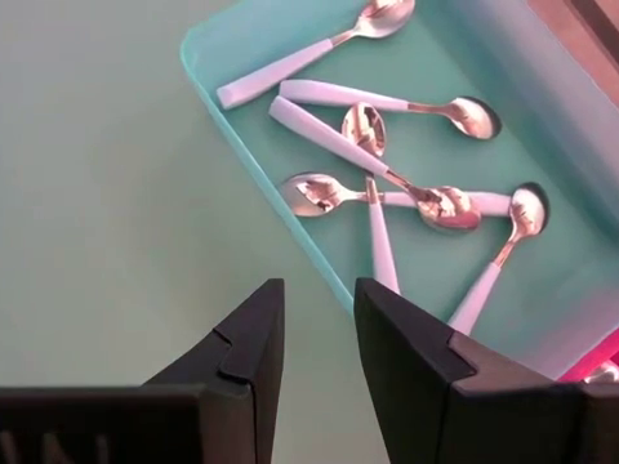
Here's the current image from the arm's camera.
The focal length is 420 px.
Query: what depth is the spot at 431,135 at
Answer in a sentence.
Result: The distance from the camera to the spot at 431,135 is 0.295 m.
Query: I need to know: is the spot at 219,39 nearer the camera than the spot at 454,228 is?
Result: yes
Query: what depth is the teal bin seen at 601,168 at
Answer in a sentence.
Result: The camera's distance to the teal bin seen at 601,168 comes out to 0.268 m.
Query: Give me the direct distance from the teal bin seen at 601,168 to the spot at 219,39. Answer in a sentence.
Result: distance from the teal bin seen at 601,168 to the spot at 219,39 is roughly 0.244 m
Query: Now find how far the spot at 439,352 is from the spot at 535,179. Answer in a sentence.
Result: Measured in 3D, the distance from the spot at 535,179 to the spot at 439,352 is 0.268 m.
